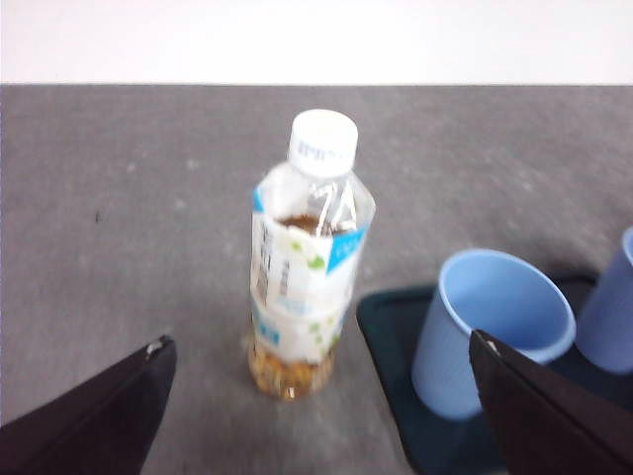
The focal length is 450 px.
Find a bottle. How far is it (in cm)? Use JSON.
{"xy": [313, 208], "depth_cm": 20.8}
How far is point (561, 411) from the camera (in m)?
0.081
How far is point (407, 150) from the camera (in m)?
0.584
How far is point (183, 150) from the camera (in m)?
0.516
